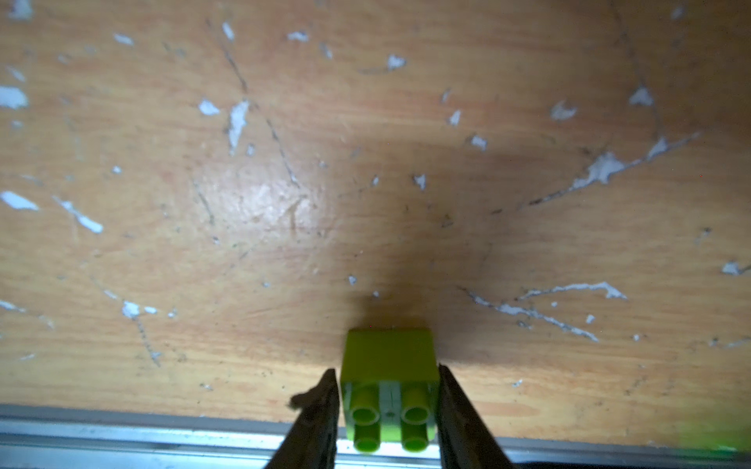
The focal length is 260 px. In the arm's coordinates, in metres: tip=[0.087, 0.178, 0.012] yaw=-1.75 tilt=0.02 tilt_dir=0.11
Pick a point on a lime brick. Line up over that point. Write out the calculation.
Lime brick: at (388, 353)
Where the gripper would land: (381, 382)
Error right in the picture ≈ 0.003 m
Error up in the picture ≈ 0.013 m
Picture right, in the arm's axes = (cos(yaw), sin(yaw)) = (cos(-1.75), sin(-1.75)) = (-0.178, -0.984)
Picture up, in the arm's axes = (-sin(yaw), cos(yaw)) = (0.984, -0.178)
Move = error right × picture right + error up × picture up = 0.003 × (-0.178, -0.984) + 0.013 × (0.984, -0.178) = (0.012, -0.005) m
Goal = tip + move = (0.087, 0.178) + (0.012, -0.005) = (0.099, 0.173) m
Length of the move = √(0.012² + (-0.005)²) = 0.013 m
Lined up to begin with (within 0.02 m)? 0.013 < 0.02, so yes
